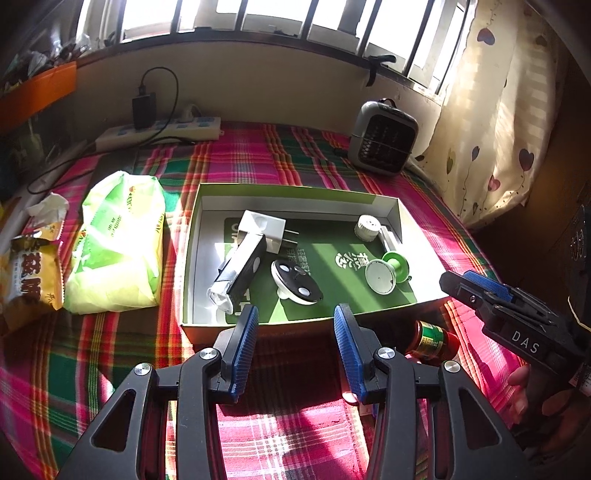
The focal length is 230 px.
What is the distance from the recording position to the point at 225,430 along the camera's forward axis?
108 millimetres

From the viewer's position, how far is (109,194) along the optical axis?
150 mm

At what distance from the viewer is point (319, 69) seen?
38.2 cm

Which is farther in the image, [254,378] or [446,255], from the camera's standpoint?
[446,255]

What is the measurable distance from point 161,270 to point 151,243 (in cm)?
3.4

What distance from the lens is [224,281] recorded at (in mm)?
151

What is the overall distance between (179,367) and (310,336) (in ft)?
0.352

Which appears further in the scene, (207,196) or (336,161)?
(336,161)

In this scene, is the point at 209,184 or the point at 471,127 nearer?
the point at 209,184

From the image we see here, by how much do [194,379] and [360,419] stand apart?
132 mm

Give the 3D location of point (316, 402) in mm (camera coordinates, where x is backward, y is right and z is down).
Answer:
(-133, 15, 106)

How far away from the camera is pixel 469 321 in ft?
0.686

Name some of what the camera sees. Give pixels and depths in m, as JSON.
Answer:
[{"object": "plain cream wall", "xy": [277, 81], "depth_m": 0.392}, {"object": "green box", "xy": [207, 325], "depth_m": 0.119}]

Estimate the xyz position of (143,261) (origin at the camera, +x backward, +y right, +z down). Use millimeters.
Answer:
(-127, -99, 7)

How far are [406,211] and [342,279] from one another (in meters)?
0.130

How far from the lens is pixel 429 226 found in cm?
32.4

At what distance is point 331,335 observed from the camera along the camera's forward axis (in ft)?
0.556

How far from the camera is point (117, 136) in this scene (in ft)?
0.928
